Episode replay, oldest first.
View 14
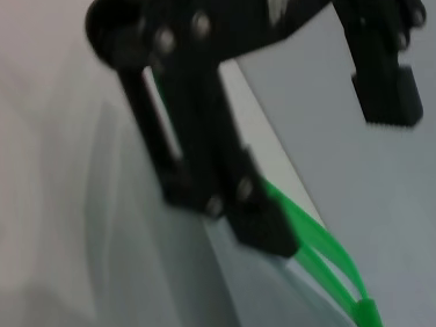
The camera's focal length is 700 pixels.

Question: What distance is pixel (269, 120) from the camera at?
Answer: about 56.0 cm

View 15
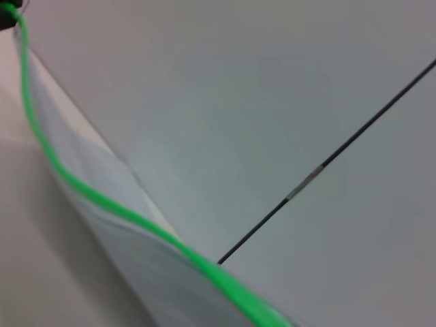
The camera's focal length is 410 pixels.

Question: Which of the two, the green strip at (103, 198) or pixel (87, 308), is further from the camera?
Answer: the green strip at (103, 198)

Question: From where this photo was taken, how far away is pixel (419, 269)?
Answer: about 36.0 cm

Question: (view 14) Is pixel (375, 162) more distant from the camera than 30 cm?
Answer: yes

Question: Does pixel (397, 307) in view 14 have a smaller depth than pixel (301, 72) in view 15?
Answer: no

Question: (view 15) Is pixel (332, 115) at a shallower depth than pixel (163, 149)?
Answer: yes

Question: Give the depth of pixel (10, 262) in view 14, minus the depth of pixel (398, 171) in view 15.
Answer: -6.4 cm

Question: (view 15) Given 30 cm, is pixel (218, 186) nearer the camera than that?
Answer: no

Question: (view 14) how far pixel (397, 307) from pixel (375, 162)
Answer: about 10.3 cm

